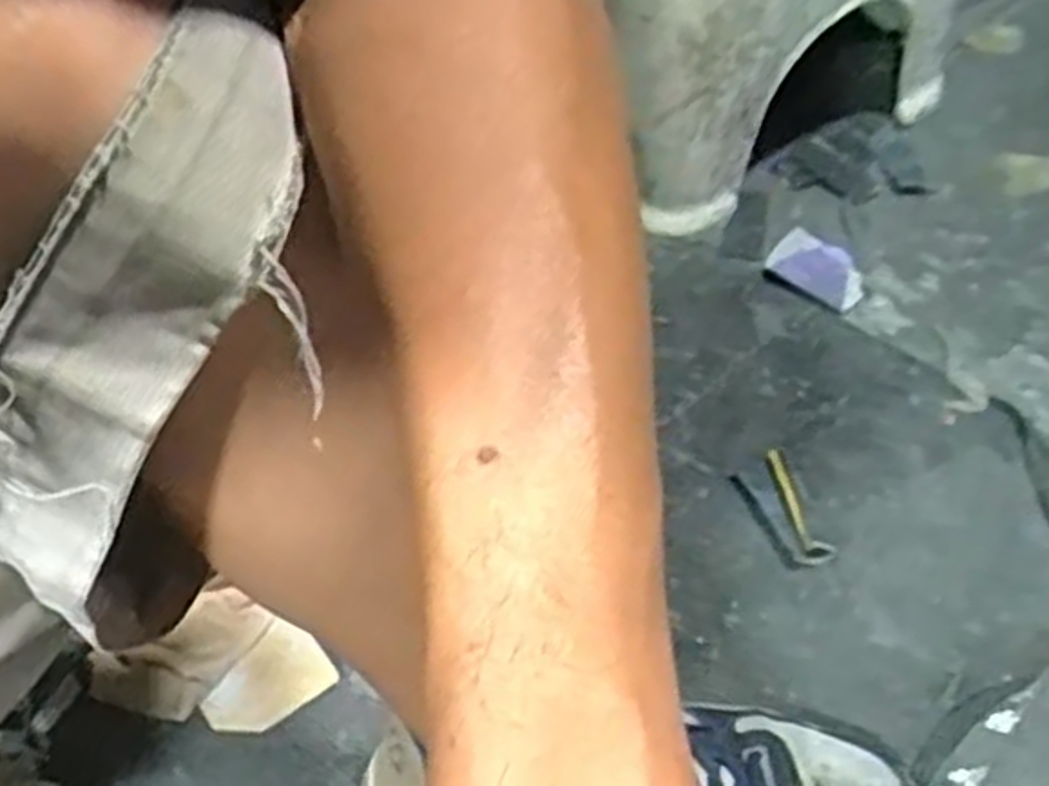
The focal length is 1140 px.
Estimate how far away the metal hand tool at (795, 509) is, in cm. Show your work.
Edges: (767, 451), (827, 561)
Physical span across the view ≈ 7.7 cm
Span in the image = √((827 − 767)² + (561 − 451)²) = 125 px
Distance from the camera = focal length × physical span / span in the image = 1140 × 7.7 / 125 = 70.2 cm
